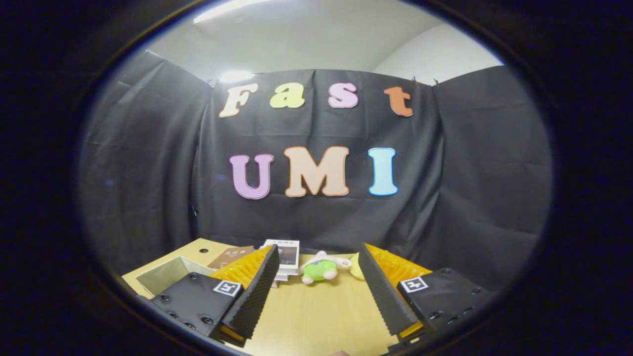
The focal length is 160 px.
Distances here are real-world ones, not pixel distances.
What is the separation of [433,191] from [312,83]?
1197 millimetres

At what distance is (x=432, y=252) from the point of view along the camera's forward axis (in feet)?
2.587

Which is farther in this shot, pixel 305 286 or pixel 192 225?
pixel 192 225

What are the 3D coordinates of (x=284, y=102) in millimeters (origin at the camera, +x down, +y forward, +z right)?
(-655, 975, -254)

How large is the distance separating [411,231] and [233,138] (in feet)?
4.547

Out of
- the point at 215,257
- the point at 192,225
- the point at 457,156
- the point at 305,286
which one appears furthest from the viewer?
the point at 192,225

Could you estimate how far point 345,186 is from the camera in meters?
0.943

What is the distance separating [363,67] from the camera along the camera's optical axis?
3.636 feet

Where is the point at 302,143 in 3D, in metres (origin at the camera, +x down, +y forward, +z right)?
(-0.289, 0.961, -0.111)

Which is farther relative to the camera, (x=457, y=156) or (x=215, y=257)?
(x=457, y=156)

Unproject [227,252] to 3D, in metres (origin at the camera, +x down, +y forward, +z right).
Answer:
(0.384, 0.631, -0.453)

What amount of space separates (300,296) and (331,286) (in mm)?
127

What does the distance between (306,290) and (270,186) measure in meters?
0.699

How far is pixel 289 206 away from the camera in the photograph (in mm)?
957

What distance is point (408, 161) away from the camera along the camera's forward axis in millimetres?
919

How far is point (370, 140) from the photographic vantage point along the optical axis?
942 millimetres

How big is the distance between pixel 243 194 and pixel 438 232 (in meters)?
1.299

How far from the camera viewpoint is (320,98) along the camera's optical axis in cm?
95.6

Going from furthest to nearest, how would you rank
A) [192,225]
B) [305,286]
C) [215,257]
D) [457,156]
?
1. [192,225]
2. [457,156]
3. [215,257]
4. [305,286]

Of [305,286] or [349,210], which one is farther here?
[349,210]

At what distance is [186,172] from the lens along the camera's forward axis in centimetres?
88.6

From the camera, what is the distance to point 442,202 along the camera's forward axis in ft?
2.726

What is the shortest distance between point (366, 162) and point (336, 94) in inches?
23.24
